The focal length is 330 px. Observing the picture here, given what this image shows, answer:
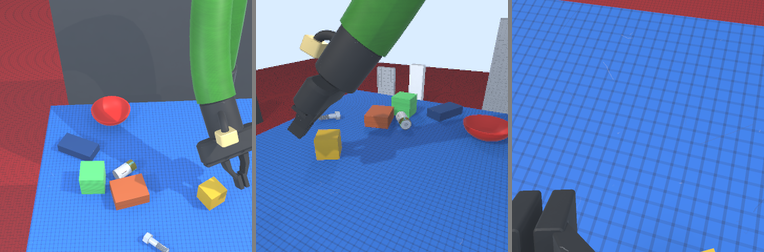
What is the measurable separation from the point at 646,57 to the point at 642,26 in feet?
0.099

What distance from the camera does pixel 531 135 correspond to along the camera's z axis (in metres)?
0.209

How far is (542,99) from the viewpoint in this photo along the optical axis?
0.726 feet

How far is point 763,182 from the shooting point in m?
0.185

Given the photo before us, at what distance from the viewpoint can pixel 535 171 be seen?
197 millimetres

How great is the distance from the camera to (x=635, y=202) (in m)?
0.184

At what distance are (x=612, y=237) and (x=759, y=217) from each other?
7.8 cm

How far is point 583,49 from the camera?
0.789 ft

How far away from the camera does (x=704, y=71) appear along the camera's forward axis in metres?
0.223

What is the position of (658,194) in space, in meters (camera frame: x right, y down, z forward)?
(0.012, 0.039, 0.186)

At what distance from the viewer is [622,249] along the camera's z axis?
173mm

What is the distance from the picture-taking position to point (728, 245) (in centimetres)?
17.1

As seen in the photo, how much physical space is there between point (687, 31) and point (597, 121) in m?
0.095

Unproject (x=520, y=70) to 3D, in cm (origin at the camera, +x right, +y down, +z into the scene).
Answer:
(-8.6, -4.1, 23.5)

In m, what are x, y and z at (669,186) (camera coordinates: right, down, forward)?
(0.018, 0.035, 0.187)

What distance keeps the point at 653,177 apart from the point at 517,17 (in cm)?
17.6
